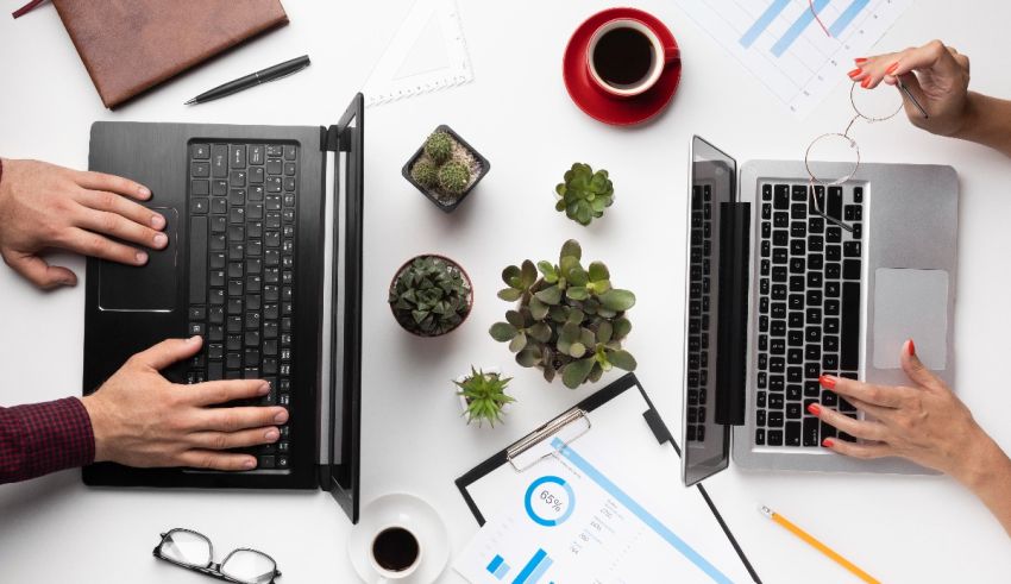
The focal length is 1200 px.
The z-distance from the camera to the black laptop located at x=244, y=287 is 1.19m.
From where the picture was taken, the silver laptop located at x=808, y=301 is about 1.22m away.
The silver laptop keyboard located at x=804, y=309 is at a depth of 1.22m.
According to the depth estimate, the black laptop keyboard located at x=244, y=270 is 1.19m from the camera.
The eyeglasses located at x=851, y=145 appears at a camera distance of 1.24m.
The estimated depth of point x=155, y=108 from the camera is 1.22m.
